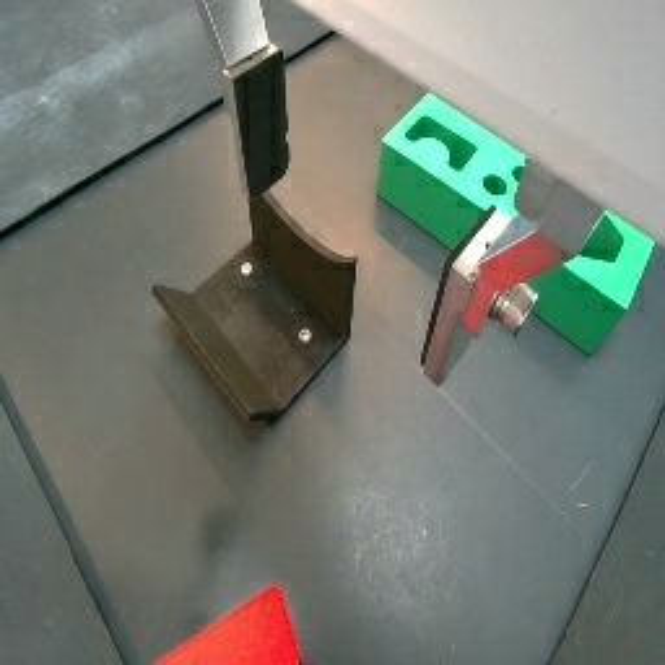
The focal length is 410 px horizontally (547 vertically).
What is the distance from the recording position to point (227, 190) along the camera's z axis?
1.386ft

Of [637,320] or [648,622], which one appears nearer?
[648,622]

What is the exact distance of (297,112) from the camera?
48.4 cm

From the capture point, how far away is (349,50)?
1.795ft

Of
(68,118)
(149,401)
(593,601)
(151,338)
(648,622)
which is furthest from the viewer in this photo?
(68,118)

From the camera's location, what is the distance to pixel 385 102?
1.624ft

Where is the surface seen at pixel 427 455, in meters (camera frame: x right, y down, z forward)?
(0.076, 0.069, 0.300)

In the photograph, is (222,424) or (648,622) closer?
(648,622)

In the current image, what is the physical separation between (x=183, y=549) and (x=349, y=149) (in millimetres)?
345

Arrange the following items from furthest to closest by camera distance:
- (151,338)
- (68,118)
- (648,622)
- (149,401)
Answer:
(68,118)
(151,338)
(149,401)
(648,622)

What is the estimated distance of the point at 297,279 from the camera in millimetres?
347

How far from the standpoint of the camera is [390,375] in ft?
1.081

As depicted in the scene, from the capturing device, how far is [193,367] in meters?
0.330

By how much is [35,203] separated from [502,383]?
0.455m

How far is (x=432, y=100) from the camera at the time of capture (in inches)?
16.31

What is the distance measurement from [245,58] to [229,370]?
0.186m

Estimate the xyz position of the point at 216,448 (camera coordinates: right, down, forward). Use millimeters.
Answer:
(-80, 64, 300)

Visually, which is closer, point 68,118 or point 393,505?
point 393,505

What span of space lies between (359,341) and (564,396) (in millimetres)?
168

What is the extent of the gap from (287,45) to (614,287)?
1.419ft

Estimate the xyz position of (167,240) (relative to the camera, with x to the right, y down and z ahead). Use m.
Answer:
(-0.152, -0.067, 0.390)

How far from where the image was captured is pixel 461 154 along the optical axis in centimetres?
40.0

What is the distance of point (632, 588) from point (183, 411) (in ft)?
1.019
